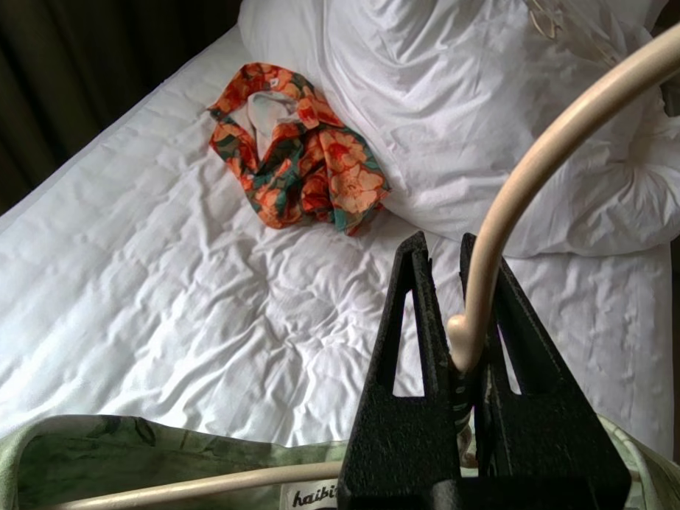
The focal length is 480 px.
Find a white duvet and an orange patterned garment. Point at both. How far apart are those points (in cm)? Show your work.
White duvet: at (132, 304), depth: about 72.5 cm
Orange patterned garment: at (315, 179), depth: about 83.3 cm
Offset in the image plane: about 33.6 cm
Depth offset = 83.3 - 72.5 = 10.8 cm
Total distance = sqrt(offset in the image plane^2 + depth offset^2) = sqrt(33.6^2 + 10.8^2) = 35.3 cm
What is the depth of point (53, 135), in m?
1.433
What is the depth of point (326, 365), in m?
0.728
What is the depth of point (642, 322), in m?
0.881
